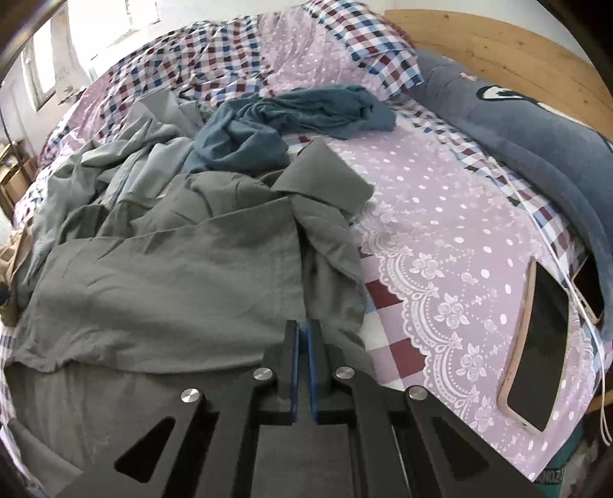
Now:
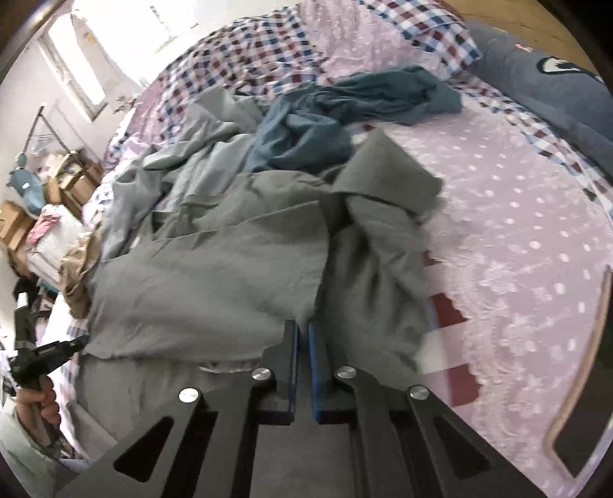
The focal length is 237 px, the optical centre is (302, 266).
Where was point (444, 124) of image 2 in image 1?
[377, 140]
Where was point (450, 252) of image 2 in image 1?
[380, 247]
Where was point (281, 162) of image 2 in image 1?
[219, 165]
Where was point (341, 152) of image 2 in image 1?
[279, 159]
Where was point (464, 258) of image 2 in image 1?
[394, 251]
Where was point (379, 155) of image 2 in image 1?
[317, 162]
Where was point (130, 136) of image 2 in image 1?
[70, 131]
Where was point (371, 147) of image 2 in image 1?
[310, 155]
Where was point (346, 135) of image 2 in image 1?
[284, 145]
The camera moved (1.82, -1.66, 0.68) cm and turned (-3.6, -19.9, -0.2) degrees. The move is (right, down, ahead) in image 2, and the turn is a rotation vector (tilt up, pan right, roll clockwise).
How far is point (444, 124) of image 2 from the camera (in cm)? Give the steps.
In image 1: (377, 140)
Lens distortion: too large to triangulate
Depth by eye ≈ 24.8 cm
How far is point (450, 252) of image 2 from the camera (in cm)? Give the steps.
In image 1: (380, 247)
Lens distortion: too large to triangulate
Depth by eye ≈ 15.1 cm
